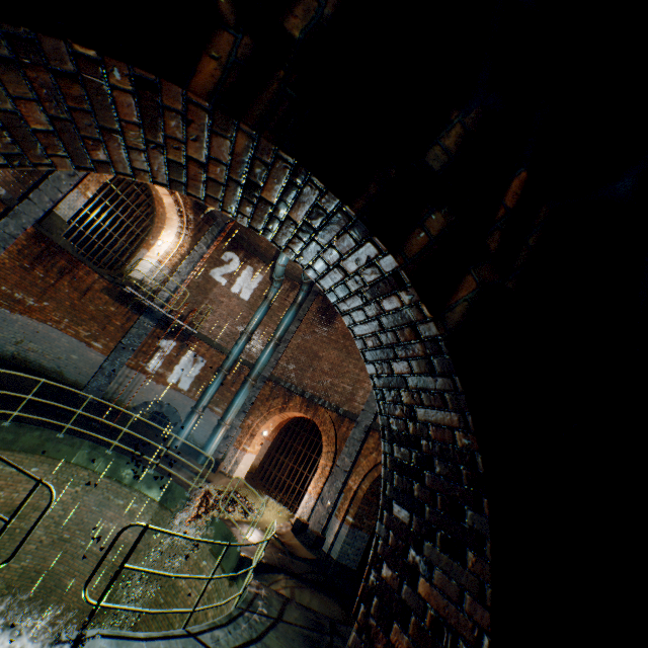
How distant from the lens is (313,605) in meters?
8.11

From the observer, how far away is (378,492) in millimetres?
11203

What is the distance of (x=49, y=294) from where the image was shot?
36.5ft

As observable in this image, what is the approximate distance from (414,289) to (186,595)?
11891mm

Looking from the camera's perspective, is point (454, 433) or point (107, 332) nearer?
point (454, 433)

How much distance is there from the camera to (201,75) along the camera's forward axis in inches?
42.4

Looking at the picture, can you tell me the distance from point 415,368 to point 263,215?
1.05m

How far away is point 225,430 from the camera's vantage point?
14016mm

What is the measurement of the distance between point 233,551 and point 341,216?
1022 cm

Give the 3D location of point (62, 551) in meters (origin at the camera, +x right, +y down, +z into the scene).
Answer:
(-7.90, 6.86, 9.78)

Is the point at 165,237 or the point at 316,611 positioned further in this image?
the point at 165,237

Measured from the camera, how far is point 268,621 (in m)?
6.12

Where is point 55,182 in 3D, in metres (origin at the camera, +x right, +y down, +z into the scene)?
(-8.16, -4.29, 9.84)

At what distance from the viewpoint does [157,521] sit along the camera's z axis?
10422 millimetres

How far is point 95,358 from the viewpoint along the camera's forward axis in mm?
12734

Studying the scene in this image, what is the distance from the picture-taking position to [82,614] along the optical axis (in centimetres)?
958

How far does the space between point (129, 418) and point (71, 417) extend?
2.36m

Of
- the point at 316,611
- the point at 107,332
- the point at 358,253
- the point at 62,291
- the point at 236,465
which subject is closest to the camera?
the point at 358,253

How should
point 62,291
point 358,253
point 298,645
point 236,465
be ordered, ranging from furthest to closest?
point 236,465, point 62,291, point 298,645, point 358,253

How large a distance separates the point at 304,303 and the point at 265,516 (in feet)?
31.3

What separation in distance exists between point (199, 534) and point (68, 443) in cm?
478

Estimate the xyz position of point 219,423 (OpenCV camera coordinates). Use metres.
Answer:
(-4.54, 4.32, 14.05)
